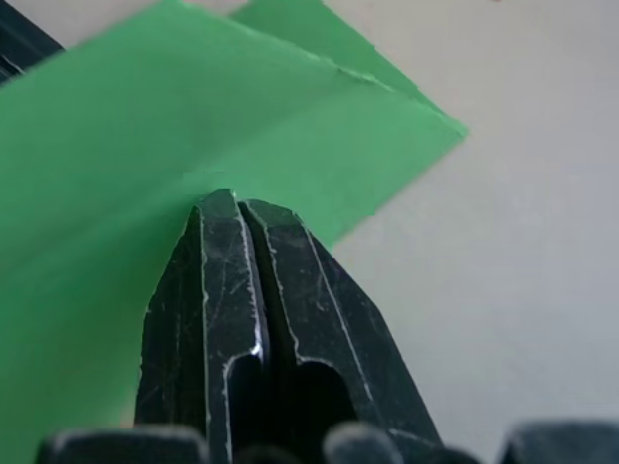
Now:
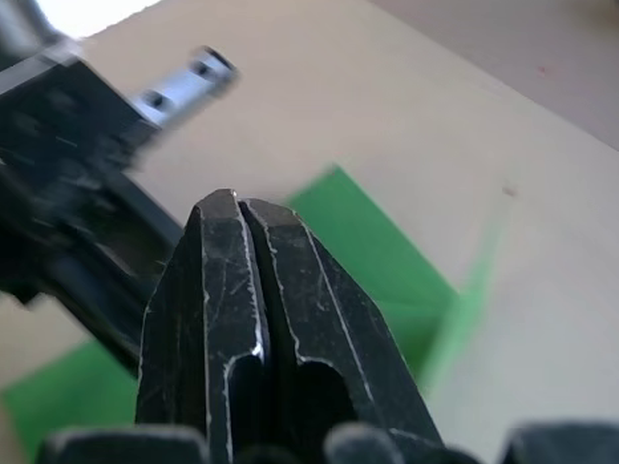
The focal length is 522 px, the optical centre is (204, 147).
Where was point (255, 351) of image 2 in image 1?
on the gripper
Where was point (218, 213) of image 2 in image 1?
on the gripper
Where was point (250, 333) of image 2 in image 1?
on the gripper
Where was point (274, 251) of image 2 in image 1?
on the gripper
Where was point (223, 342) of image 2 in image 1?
on the gripper
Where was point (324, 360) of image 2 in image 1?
on the gripper
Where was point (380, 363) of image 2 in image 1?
on the gripper
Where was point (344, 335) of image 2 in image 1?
on the gripper
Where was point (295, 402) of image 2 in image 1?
on the gripper
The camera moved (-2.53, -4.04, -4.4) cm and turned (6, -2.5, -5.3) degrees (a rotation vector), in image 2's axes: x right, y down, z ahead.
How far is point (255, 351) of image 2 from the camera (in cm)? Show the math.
In image 1: it moves with the camera, so can't triangulate
Depth ≈ 5.9 cm
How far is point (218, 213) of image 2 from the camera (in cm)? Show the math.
In image 1: it moves with the camera, so can't triangulate
Depth ≈ 8.1 cm
